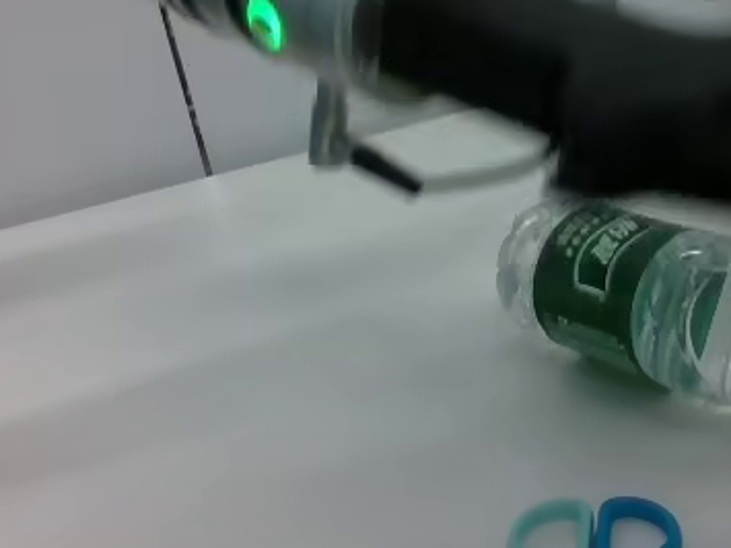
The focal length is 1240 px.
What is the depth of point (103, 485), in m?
0.473
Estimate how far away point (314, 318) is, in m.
0.585
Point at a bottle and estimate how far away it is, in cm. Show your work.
Pixel: (703, 312)
Edges: (657, 383), (705, 232)
Span in pixels = √((705 − 657)² + (383 − 232)²) = 158 px
Physical span ≈ 5.7 cm
Depth = focal length × physical span ÷ span in pixels = 1240 × 5.7 ÷ 158 = 44.7 cm
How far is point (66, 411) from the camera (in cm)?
53.3
